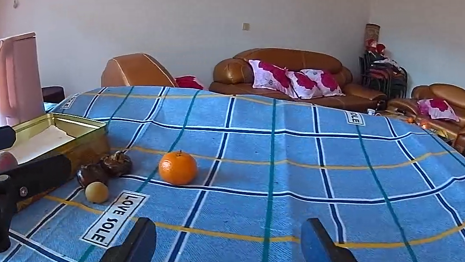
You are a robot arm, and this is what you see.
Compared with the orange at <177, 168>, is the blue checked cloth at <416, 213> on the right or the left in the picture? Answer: Right.
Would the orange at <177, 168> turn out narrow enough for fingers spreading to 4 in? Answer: Yep.
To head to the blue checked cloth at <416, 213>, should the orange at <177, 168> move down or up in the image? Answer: Down.
